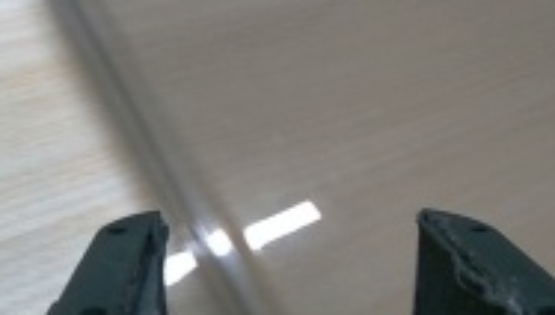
point (111, 277)-point (72, 260) closer to camera: Point (111, 277).
point (138, 87) depth: 14.7 centimeters.
point (60, 28) observed depth: 14.9 centimeters.
point (416, 164) depth value: 16.0 centimeters.
